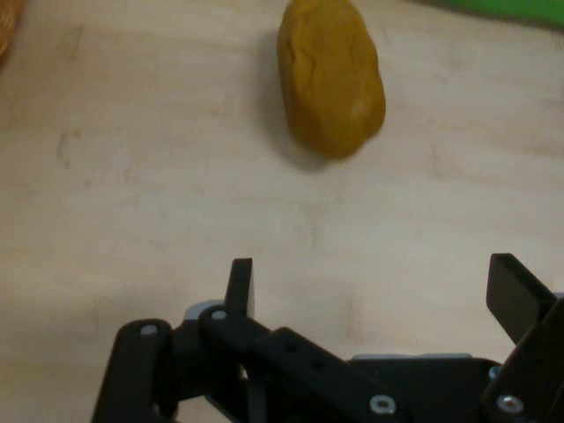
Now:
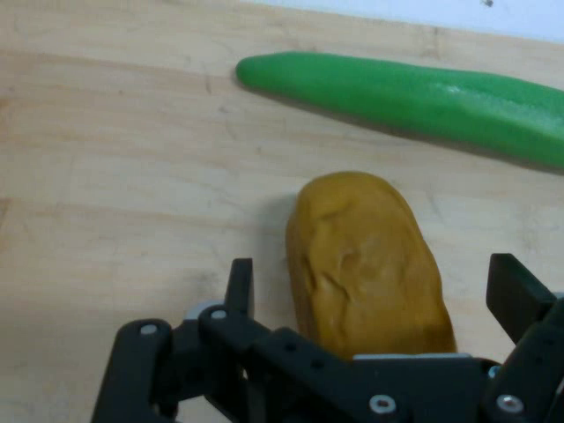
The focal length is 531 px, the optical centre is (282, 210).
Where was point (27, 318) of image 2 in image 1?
[106, 102]
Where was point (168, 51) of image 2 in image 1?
out of view
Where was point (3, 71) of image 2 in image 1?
out of view
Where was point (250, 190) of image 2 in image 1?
[253, 30]
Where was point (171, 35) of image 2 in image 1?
out of view
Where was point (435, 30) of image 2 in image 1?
out of view
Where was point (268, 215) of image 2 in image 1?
[265, 46]
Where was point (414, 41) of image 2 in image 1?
out of view
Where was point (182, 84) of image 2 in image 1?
out of view
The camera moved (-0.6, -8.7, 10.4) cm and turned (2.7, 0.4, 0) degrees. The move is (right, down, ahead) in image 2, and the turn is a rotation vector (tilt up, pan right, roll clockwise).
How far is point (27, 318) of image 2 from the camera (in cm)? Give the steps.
In image 1: (106, 102)
Lens distortion: small
With the camera's turn undone = (106, 102) rotated by (-2.7, -0.4, 0) degrees = (103, 128)
Disparity in y = 128 − 318 = -190 px
Pixels from centre = 128 − 210 = -82 px
Depth = (focal length × move down − pixels from centre × move ahead) ÷ disparity = (531 × (-8.7) − (-82) × 10.4) ÷ (-190) = (-4619.7 − (-852.8)) ÷ (-190) = -3766.9 ÷ (-190) = 19.8 cm
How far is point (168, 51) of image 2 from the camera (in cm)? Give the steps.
In image 1: out of view, so can't triangulate
Depth by eye ≈ 27.0 cm
